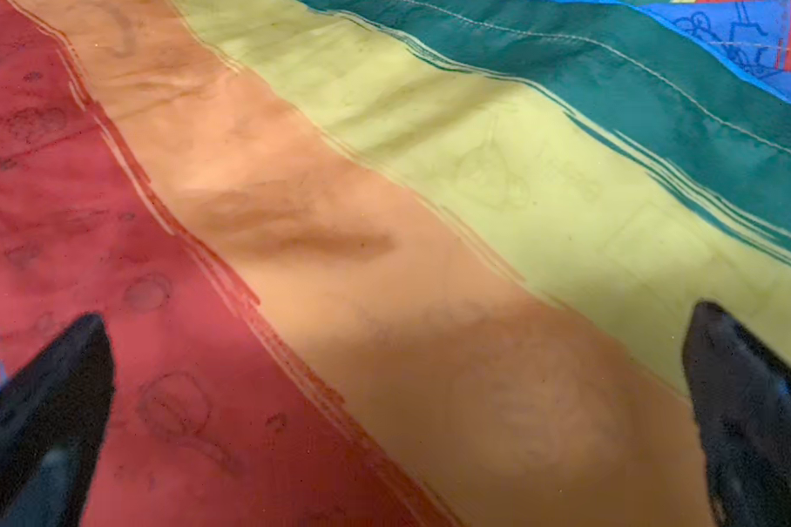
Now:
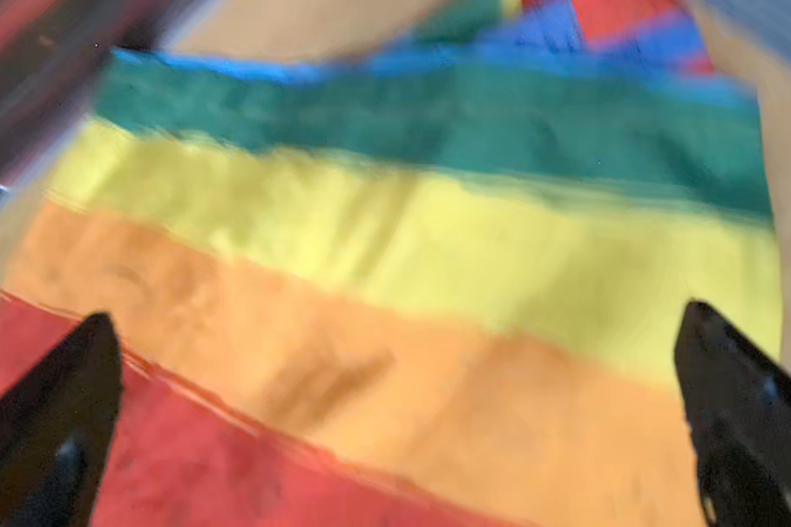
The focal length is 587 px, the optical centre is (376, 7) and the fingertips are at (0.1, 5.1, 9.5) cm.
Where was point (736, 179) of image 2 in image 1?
out of view
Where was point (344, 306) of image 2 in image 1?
[351, 167]
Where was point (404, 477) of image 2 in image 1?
[332, 388]
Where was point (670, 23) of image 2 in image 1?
out of view
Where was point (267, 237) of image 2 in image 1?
[289, 67]
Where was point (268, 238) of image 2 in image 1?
[291, 69]
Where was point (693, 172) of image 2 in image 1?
out of view
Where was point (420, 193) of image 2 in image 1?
[508, 100]
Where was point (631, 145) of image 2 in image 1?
out of view
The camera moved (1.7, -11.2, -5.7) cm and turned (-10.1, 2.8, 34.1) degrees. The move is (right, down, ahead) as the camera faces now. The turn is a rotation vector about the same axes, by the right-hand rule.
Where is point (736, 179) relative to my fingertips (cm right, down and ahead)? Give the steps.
In image 1: out of view, so can't triangulate
Depth by eye ≈ 22.9 cm
Right of the camera ≈ 14.1 cm
Down from the camera ≈ 6.3 cm
Offset = (right, down, depth) − fingertips = (14.1, 6.3, 22.9) − (0.1, 5.1, 9.5) = (14.0, 1.2, 13.4) cm
Between the fingers? no
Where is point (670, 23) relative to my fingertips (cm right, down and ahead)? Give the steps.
In image 1: out of view, so can't triangulate
Depth by eye ≈ 25.7 cm
Right of the camera = (x − centre x) × depth ÷ focal length = (670 − 376) × 25.7 ÷ 587 = 12.9 cm
Down from the camera = (y − centre y) × depth ÷ focal length = (23 − 7) × 25.7 ÷ 587 = 0.7 cm
Offset = (right, down, depth) − fingertips = (12.9, 0.7, 25.7) − (0.1, 5.1, 9.5) = (12.8, -4.4, 16.2) cm
Between the fingers? no
